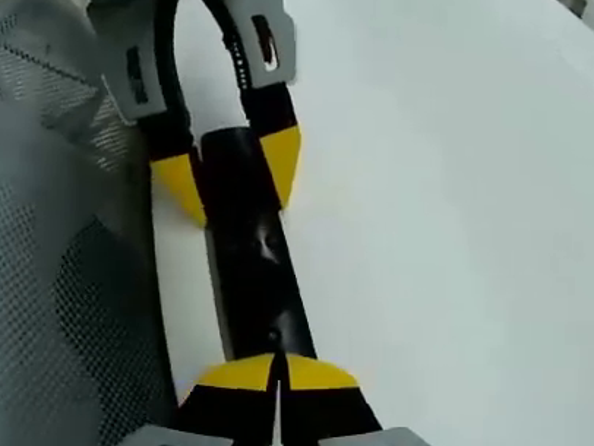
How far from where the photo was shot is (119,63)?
0.12 meters

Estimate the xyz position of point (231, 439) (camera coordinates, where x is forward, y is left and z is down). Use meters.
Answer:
(0.058, 0.014, 0.051)

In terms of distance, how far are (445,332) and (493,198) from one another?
10.6 centimetres

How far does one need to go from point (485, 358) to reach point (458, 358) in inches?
0.77

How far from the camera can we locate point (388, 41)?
10.87 inches

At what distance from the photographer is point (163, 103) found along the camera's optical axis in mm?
133

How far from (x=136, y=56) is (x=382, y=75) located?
209 millimetres

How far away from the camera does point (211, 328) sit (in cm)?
15.7

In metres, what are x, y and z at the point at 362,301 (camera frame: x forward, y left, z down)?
(0.165, -0.036, 0.044)

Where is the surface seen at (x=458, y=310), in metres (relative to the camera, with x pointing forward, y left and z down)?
(0.160, -0.096, 0.053)

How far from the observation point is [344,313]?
162mm

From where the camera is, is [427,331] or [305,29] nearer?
[427,331]

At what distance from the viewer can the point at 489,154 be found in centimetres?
21.0

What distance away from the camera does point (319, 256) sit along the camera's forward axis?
0.579ft

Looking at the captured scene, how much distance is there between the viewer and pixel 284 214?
7.40 inches

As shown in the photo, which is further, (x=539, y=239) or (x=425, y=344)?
(x=539, y=239)

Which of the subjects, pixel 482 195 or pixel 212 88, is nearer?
pixel 482 195

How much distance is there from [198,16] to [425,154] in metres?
0.32

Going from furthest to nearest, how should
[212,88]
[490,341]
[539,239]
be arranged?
[212,88] > [539,239] > [490,341]

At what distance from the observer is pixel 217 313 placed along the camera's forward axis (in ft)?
0.53

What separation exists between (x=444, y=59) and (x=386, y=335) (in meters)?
0.28

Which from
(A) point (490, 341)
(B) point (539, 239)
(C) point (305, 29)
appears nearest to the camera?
(A) point (490, 341)

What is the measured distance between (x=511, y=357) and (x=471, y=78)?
0.847 feet
